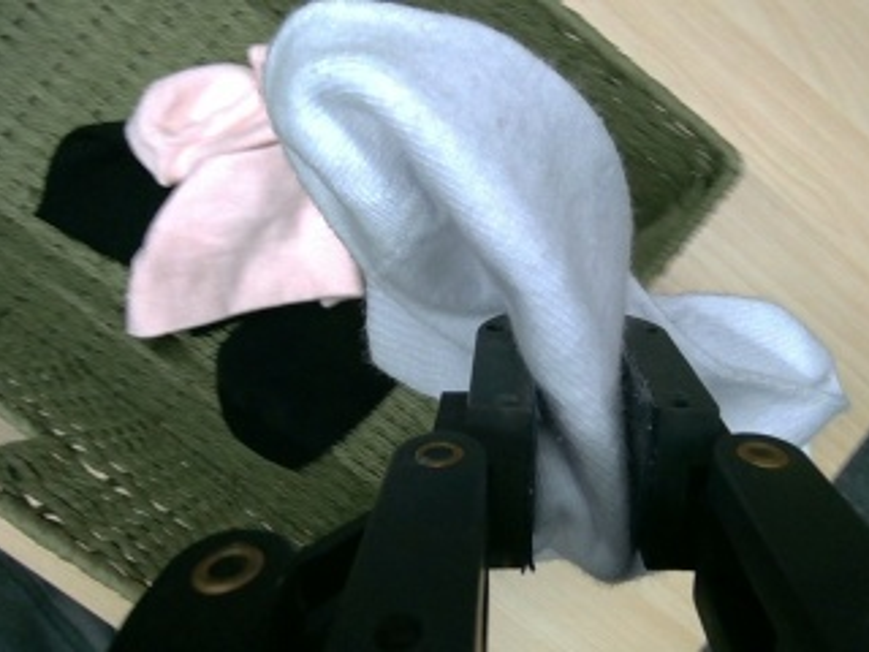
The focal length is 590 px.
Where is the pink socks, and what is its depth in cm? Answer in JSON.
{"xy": [218, 232], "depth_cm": 27.4}
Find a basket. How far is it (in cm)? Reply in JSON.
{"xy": [20, 82], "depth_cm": 30.2}
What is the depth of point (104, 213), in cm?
29.5
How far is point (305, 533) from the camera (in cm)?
31.1
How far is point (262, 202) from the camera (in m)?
0.271
